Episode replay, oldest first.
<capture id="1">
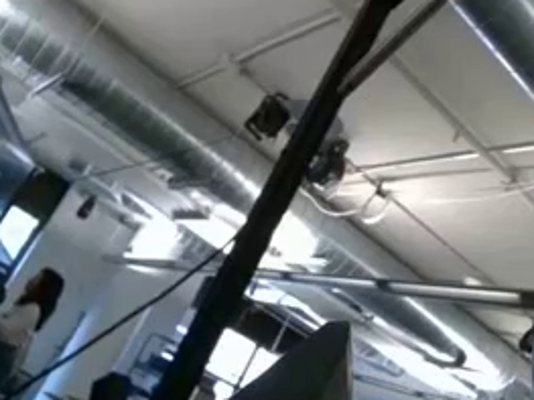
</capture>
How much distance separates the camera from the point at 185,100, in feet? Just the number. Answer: 12.0
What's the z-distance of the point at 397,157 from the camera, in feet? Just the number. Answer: 10.0
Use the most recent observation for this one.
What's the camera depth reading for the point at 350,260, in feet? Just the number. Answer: 12.1
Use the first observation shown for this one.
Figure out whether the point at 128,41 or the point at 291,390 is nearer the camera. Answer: point at 291,390
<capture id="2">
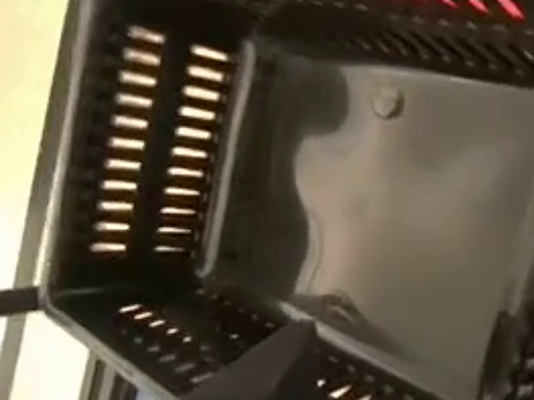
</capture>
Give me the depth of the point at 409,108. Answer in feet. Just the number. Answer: 0.7
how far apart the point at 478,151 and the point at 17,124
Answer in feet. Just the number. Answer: 5.3
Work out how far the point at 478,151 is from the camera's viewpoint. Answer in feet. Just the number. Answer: 0.7
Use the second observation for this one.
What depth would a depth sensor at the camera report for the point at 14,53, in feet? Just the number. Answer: 5.5
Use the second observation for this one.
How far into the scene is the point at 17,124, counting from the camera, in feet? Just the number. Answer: 5.5
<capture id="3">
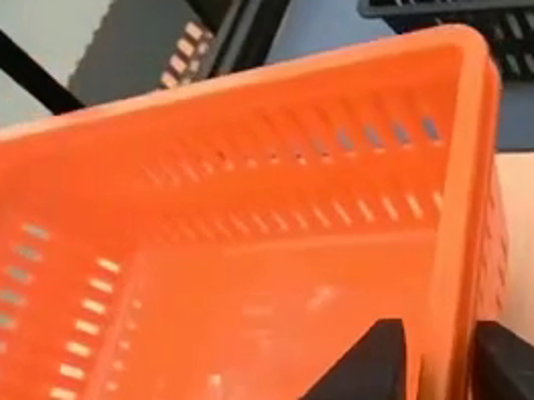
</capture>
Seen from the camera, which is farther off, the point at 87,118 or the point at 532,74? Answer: point at 532,74
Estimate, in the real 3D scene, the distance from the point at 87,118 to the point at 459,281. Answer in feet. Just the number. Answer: 0.4
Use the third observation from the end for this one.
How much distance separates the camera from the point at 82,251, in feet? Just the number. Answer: 13.4
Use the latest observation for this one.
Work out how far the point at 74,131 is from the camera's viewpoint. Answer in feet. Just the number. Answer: 0.6
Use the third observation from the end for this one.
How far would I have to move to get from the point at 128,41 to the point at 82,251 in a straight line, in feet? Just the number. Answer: 4.4
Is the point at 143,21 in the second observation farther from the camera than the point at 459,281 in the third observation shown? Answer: yes
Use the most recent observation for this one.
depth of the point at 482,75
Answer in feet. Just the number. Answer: 0.4
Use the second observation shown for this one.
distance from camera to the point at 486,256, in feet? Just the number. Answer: 0.7
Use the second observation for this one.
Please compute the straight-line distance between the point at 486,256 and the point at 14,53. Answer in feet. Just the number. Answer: 5.4
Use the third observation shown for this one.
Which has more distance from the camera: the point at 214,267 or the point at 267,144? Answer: point at 214,267
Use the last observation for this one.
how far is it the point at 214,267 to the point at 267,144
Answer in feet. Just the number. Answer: 0.2
